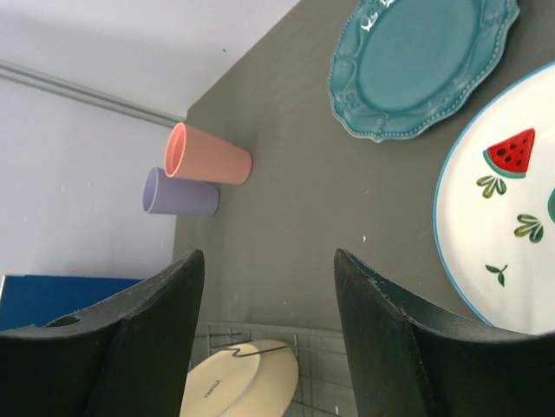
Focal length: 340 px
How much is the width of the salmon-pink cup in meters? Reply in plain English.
About 0.074 meters, judging by the image.
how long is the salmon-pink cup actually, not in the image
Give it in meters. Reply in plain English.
It measures roughly 0.143 meters.
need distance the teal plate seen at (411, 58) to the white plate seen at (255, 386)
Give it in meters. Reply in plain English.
roughly 0.367 meters
